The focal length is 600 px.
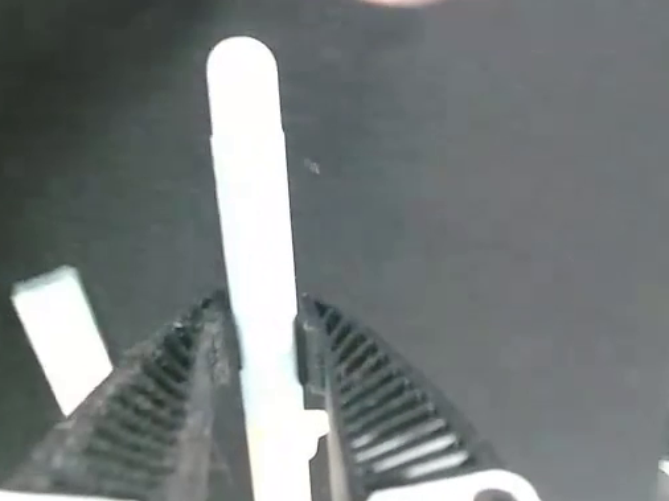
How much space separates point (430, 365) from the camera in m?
0.25

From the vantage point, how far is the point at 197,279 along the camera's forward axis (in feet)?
0.64

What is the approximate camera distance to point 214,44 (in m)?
0.18

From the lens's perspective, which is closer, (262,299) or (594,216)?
(262,299)

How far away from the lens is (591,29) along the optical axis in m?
0.25

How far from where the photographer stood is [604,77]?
10.18 inches

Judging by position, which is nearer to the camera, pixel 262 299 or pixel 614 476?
pixel 262 299

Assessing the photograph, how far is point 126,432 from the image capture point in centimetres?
9.3

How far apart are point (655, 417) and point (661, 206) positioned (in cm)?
10.8

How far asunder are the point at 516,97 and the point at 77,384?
0.627 feet

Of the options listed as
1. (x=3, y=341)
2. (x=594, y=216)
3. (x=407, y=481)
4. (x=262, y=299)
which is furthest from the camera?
(x=594, y=216)

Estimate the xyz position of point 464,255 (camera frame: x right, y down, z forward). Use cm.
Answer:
(5.2, 0.2, 24.4)

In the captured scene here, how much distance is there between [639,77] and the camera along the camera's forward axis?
0.27 metres

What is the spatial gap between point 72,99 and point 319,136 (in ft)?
0.26

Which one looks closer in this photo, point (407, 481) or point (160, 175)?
point (407, 481)

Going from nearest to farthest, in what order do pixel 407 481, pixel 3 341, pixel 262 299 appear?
1. pixel 407 481
2. pixel 262 299
3. pixel 3 341

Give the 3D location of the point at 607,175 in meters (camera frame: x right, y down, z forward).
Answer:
(0.120, -0.033, 0.270)

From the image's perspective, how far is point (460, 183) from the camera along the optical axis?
0.24 metres

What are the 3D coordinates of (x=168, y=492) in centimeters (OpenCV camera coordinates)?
(-2.3, 3.4, 8.4)

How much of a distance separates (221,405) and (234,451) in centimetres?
2.0

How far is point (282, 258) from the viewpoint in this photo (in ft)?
0.42

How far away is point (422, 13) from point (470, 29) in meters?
0.02

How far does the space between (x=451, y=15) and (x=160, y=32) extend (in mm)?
107
